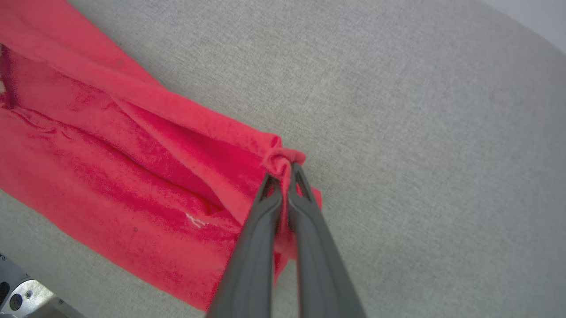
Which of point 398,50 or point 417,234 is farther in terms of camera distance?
point 398,50

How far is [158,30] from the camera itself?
0.637ft

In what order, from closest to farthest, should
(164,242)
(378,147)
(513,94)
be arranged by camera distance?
(164,242), (378,147), (513,94)

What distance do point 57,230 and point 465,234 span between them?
34.5cm

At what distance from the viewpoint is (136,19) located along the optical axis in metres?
0.196

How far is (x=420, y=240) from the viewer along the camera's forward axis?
7.00 inches

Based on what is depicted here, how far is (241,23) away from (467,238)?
0.914 ft

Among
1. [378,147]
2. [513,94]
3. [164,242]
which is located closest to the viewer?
[164,242]

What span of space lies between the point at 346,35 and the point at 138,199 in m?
0.233

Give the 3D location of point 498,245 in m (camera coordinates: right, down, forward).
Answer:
(0.193, 0.081, 0.185)

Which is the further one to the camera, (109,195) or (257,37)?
(257,37)

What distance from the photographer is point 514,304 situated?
0.587 feet

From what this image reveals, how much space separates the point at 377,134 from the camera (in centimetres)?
19.0

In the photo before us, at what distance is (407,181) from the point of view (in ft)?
0.607

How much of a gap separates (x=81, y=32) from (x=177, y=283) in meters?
0.227

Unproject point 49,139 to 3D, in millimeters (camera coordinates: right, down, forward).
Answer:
(-193, -13, 173)

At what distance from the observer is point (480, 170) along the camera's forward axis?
0.636 ft

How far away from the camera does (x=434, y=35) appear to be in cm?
21.9

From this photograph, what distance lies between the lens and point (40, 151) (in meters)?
0.171

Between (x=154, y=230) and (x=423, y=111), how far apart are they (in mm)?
250

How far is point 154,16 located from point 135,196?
16.4 centimetres

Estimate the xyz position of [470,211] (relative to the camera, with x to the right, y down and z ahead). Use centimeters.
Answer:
(16.6, 4.9, 18.6)
